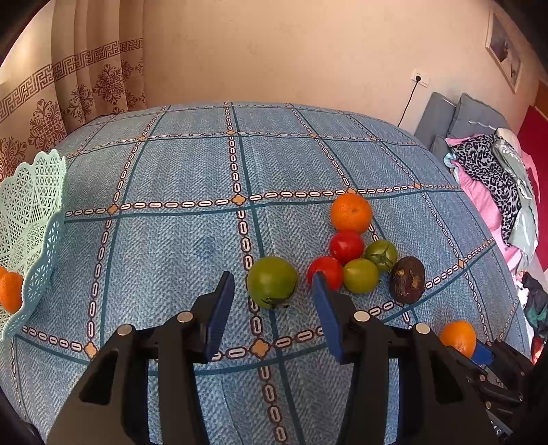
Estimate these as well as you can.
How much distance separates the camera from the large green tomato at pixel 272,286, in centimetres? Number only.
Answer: 11.8
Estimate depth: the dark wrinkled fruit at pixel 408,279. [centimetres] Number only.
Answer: 14.1
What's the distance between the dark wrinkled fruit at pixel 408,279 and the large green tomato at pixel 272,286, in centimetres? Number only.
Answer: 11.2
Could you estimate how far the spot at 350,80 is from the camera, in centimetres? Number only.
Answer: 87.0
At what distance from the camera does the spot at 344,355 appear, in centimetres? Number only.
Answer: 6.2
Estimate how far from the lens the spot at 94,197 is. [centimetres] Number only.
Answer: 16.3
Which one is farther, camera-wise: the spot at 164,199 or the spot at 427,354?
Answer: spot at 164,199
